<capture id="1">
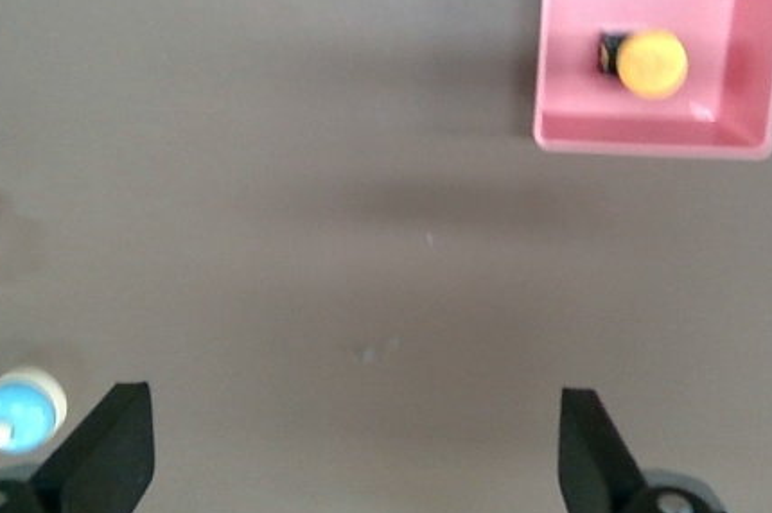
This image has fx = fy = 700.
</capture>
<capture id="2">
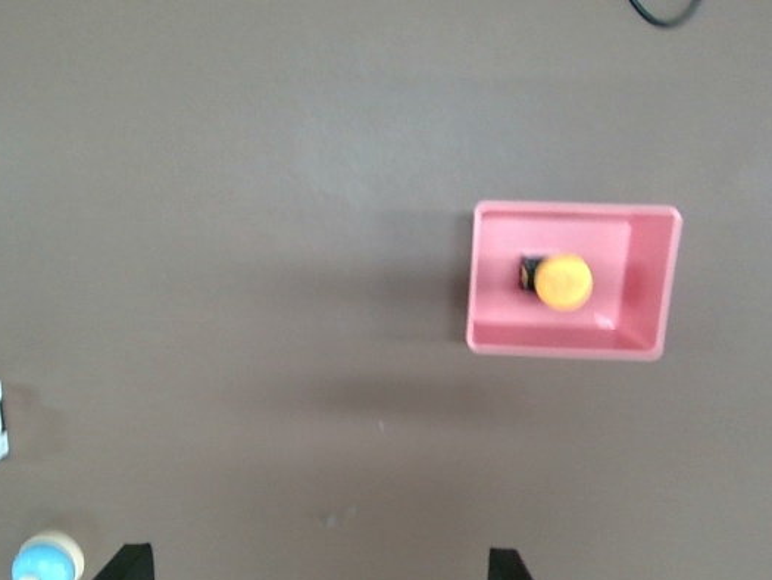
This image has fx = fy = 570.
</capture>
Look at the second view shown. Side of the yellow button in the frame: right.
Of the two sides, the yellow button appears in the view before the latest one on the right.
